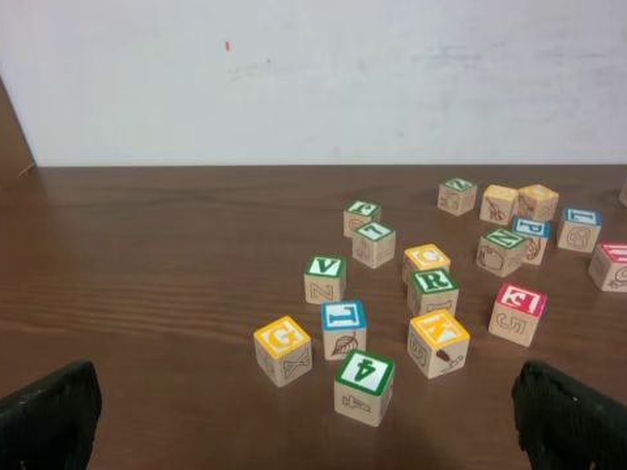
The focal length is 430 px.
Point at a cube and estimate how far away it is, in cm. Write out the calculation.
Pixel: (365, 379)
Opposite edges: (353, 417), (374, 354)
Size in the image = sqrt((374 - 353)**2 + (417 - 354)**2) = 66 px
Actual size ~ 4.1 cm
Depth = focal length * actual size / size in the image = 430 * 4.1 / 66 = 26.7 cm
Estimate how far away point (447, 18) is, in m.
0.506
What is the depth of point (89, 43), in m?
0.574
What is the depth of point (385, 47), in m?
0.531
